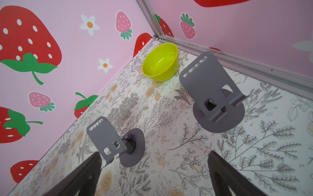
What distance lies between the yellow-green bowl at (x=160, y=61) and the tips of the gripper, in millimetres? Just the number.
297
